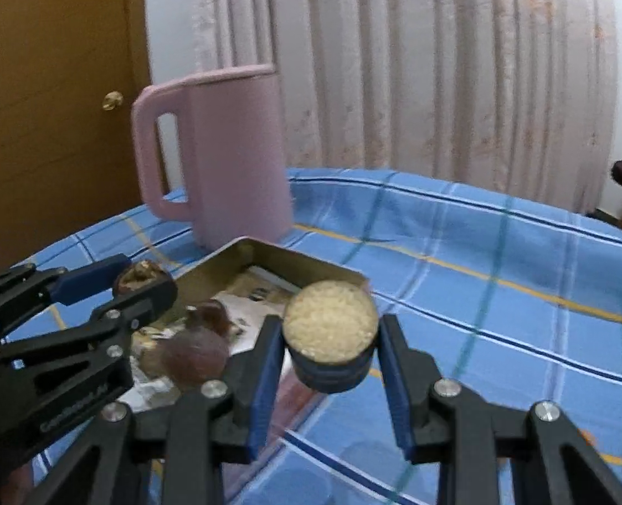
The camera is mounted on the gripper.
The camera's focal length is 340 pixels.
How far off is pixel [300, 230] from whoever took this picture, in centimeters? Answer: The depth is 44.0 centimeters.
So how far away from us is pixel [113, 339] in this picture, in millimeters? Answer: About 121 millimeters from the camera.
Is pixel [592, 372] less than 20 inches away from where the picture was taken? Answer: yep
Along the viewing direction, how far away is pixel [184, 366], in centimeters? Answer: 20.4 centimeters or so.
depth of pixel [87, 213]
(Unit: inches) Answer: The camera is 35.3 inches from pixel [87, 213].
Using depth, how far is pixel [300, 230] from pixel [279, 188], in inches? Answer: Estimated: 2.5 inches.
